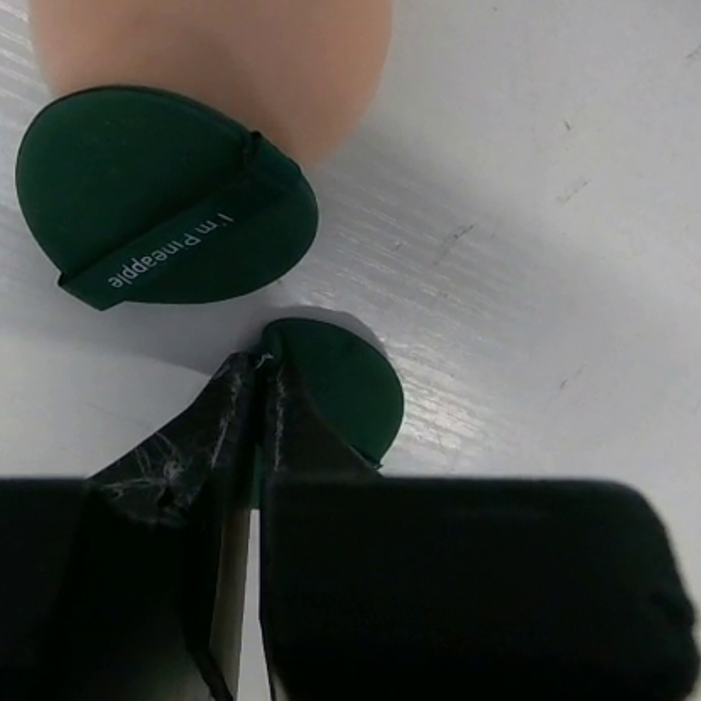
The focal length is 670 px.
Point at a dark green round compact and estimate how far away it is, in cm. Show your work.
Position in the image: (166, 198)
Edge pixels: (20, 204), (310, 184)
Size in pixels = √((310 − 20)² + (204 − 184)²) = 291 px
Real size ≈ 5.0 cm
Distance from the camera = focal length × real size / size in pixels = 670 × 5.0 / 291 = 11.5 cm
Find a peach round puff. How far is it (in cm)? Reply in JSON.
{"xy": [208, 17], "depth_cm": 10.6}
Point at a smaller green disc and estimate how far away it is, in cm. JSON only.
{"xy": [331, 387], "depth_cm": 15.2}
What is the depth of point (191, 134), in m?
0.100
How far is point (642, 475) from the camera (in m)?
0.193
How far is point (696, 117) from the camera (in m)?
0.139
